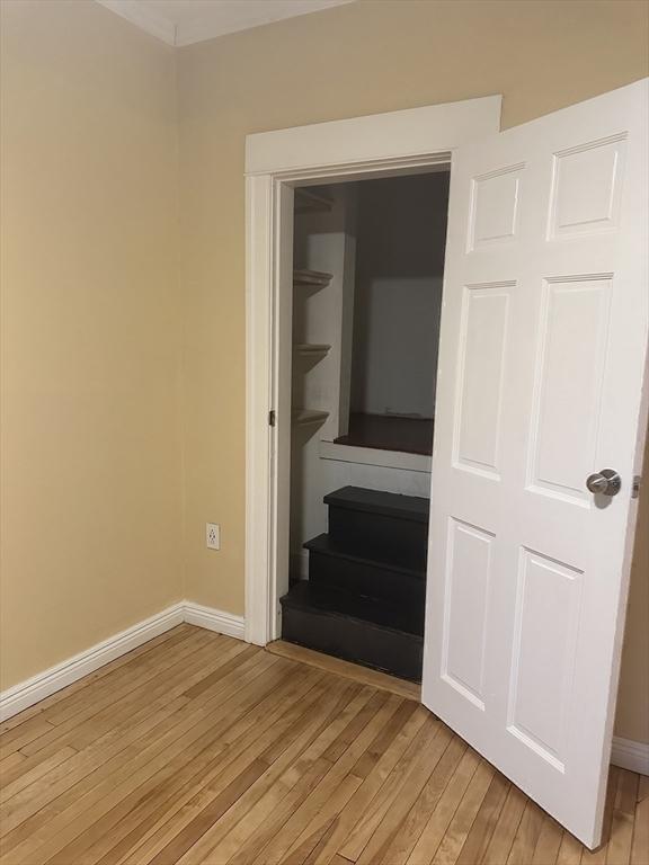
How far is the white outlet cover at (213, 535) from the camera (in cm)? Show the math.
Opposite edges: (213, 523), (213, 550)
Physical size: about 12.4 cm
Apparent size = 550 - 523 = 27 px
Focal length: about 620 px
Depth = focal length * physical size / apparent size = 620 * 12.4 / 27 = 284.7 cm
